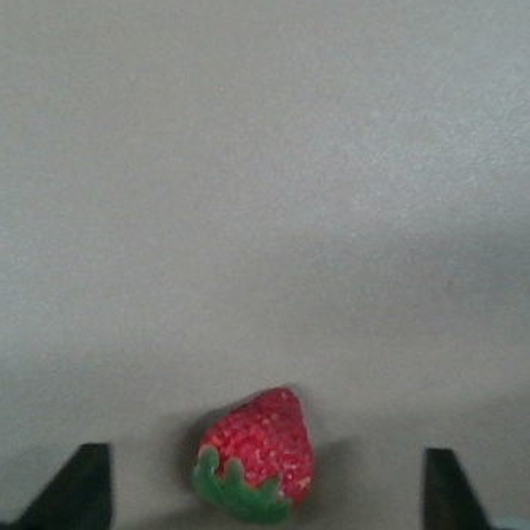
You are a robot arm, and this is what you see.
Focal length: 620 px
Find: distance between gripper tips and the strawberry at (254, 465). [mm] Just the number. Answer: 9
